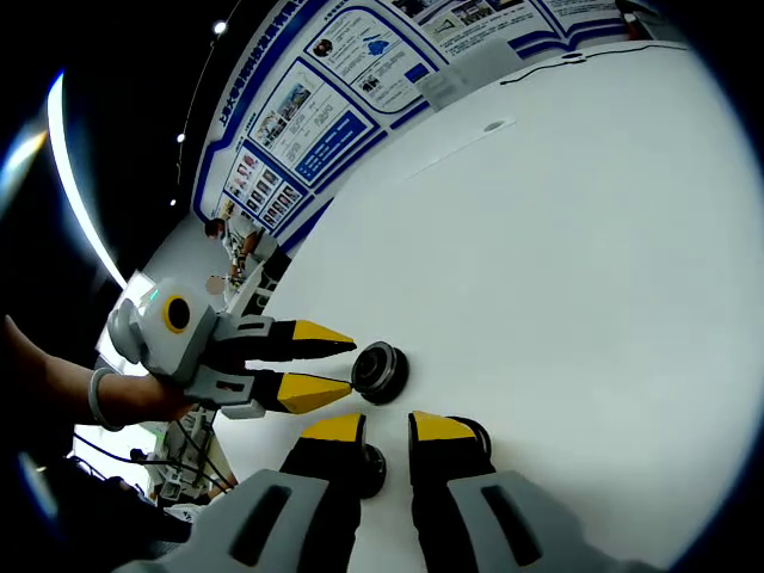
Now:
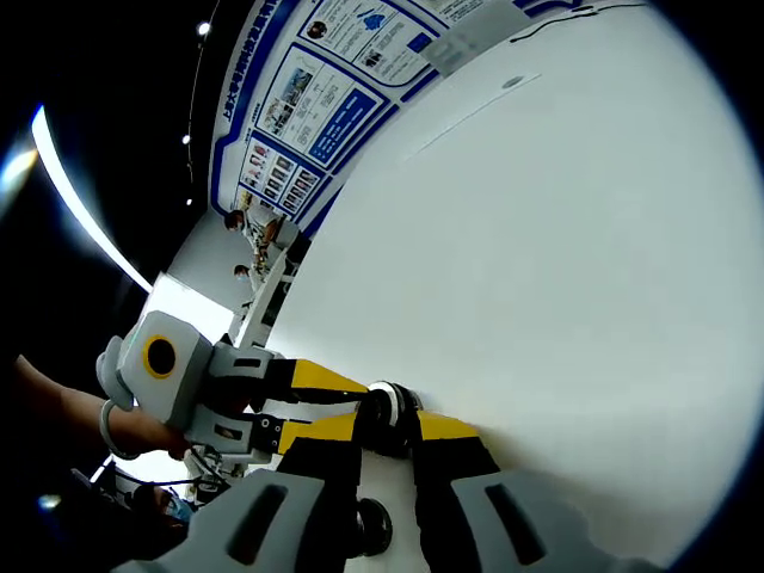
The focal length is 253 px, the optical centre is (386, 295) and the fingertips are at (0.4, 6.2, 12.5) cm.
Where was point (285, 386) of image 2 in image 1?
[287, 341]
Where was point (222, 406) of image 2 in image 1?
[224, 366]
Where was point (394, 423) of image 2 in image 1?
[386, 380]
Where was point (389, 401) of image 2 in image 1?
[387, 357]
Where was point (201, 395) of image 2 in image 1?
[204, 357]
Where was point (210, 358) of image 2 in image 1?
[215, 325]
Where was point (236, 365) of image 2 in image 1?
[241, 329]
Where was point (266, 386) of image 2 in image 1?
[268, 344]
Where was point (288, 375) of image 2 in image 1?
[289, 332]
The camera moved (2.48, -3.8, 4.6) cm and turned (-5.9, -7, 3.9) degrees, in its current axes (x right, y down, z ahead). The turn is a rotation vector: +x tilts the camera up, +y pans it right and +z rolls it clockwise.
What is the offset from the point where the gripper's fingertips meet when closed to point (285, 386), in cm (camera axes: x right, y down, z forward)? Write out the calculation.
In image 1: (287, 341)
Lens distortion: too large to triangulate
Estimated depth ≈ 13.7 cm
Right of the camera ≈ -6.1 cm
Down from the camera ≈ 5.5 cm
From the fingertips = (right, down, depth) - fingertips = (-6.1, 5.5, 13.7) - (0.4, 6.2, 12.5) = (-6.5, -0.7, 1.2) cm
Between the fingers? no
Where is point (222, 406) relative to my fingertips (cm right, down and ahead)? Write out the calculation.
In image 1: (224, 366)
Lens distortion: too large to triangulate
Estimated depth ≈ 14.8 cm
Right of the camera ≈ -12.4 cm
Down from the camera ≈ 8.4 cm
From the fingertips = (right, down, depth) - fingertips = (-12.4, 8.4, 14.8) - (0.4, 6.2, 12.5) = (-12.8, 2.2, 2.3) cm
Between the fingers? no
